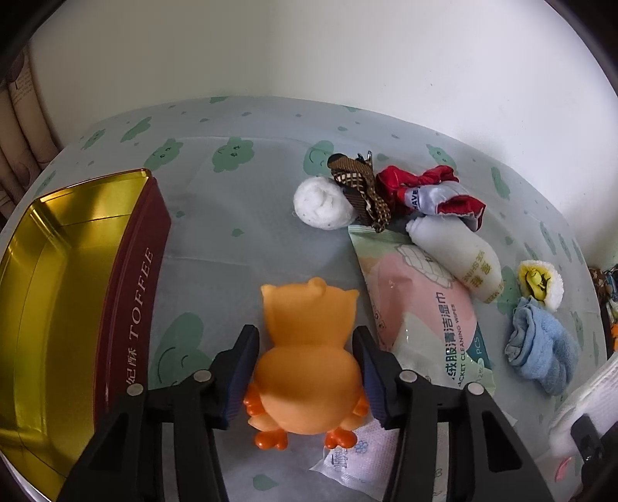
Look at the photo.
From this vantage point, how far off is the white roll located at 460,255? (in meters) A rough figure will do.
The white roll located at 460,255 sits about 0.13 meters away.
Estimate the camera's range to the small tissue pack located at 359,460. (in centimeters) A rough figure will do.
Close to 9 centimeters.
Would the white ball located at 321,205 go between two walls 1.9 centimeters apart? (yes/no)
No.
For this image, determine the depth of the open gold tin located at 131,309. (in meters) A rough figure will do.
Roughly 0.11 meters from the viewpoint.
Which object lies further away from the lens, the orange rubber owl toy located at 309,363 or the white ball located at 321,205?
The white ball sits farther back.
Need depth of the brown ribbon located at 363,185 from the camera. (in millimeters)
About 142 millimeters from the camera.
